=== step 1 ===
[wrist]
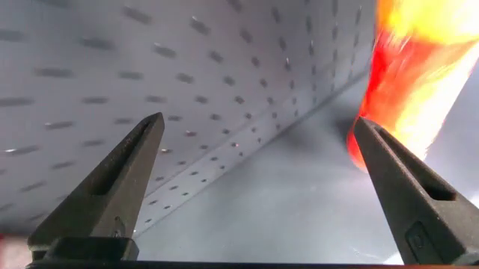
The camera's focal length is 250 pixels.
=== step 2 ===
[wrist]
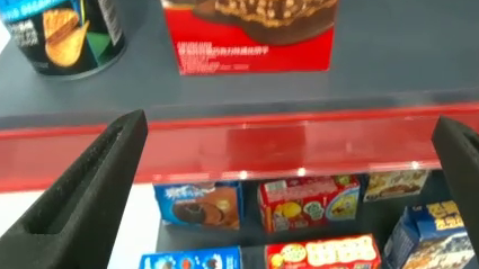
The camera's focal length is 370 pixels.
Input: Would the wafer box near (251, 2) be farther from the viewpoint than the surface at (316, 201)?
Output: no
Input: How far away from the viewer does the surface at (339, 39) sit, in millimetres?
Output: about 246 mm
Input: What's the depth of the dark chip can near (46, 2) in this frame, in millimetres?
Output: about 197 mm
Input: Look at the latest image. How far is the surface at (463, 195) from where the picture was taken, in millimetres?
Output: about 103 mm
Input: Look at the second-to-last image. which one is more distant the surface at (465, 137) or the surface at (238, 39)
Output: the surface at (465, 137)
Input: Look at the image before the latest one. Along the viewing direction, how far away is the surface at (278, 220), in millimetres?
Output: about 233 mm
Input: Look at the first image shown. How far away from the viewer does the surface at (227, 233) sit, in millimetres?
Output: about 241 mm
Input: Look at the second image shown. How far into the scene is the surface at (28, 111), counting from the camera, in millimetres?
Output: about 211 mm
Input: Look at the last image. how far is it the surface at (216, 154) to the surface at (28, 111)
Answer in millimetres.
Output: about 107 mm
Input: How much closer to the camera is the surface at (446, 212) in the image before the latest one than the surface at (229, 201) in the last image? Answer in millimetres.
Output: 438 mm
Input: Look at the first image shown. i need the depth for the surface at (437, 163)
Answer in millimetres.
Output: about 222 mm
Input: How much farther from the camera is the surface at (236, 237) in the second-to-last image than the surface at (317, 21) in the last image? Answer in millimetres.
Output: 37 mm
